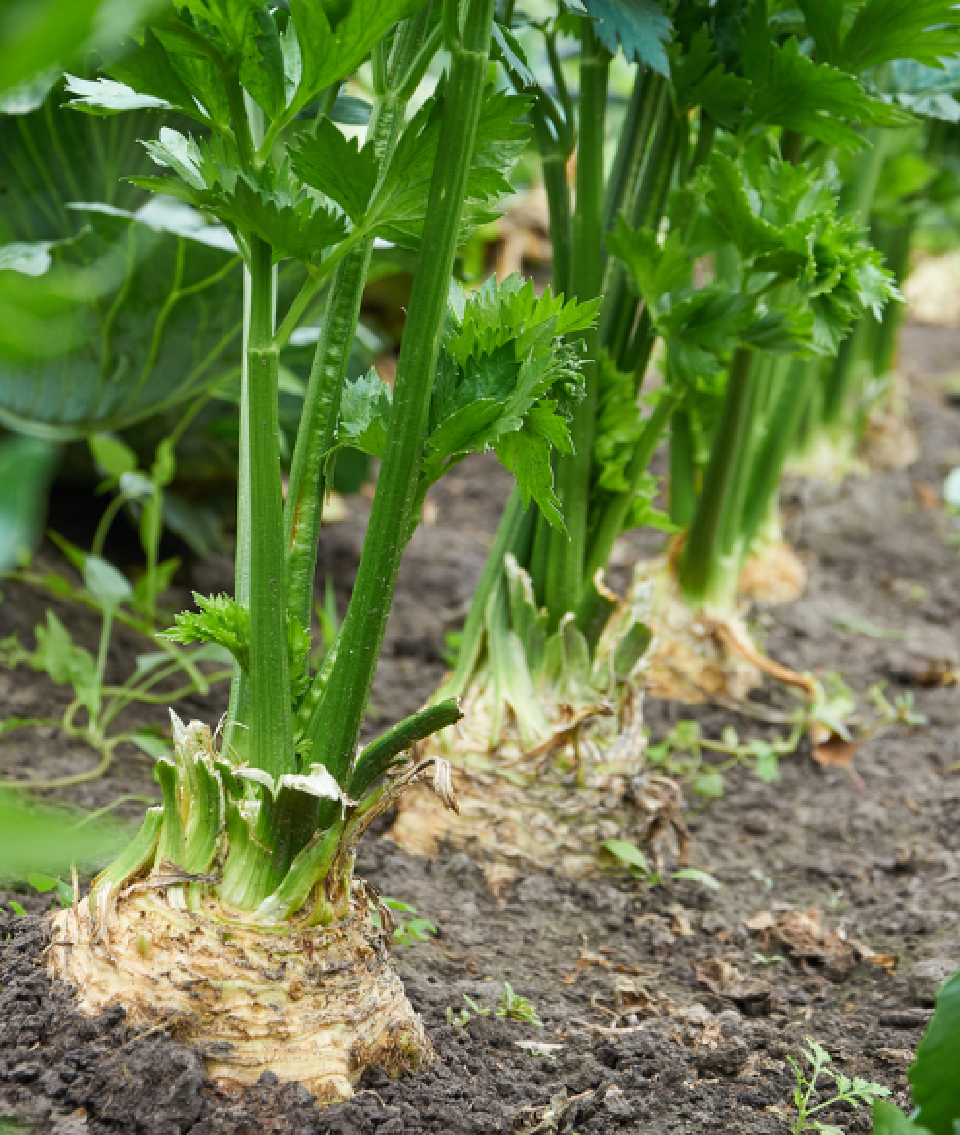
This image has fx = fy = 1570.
Compare the depth of the small weed at 770,753 and the plant stem base at 245,988; which is closer to the camera?
the plant stem base

Compare the depth of point 861,671 and the green stalk at 241,558; which is closer to the camera?
the green stalk at 241,558

Compare the depth of point 430,817 and the swollen root crown at 249,924; which is closer to the camera?
the swollen root crown at 249,924

Compare the depth of point 850,290 and the ribbed stalk at 337,356; which is closer to the camera?
the ribbed stalk at 337,356

How far into the scene is point 624,378, counting from the camera?
67.0 cm

Not the pixel distance, the real one: how far is the small weed at 770,753 from the plant stem base at 245,988?
48.3 cm

Distance of the green stalk at 241,558 relative to the ribbed stalk at 337,356?
6.8 cm

Quick check: how far is point 861,671 from the swollen root crown at 249,924?
65.7 cm

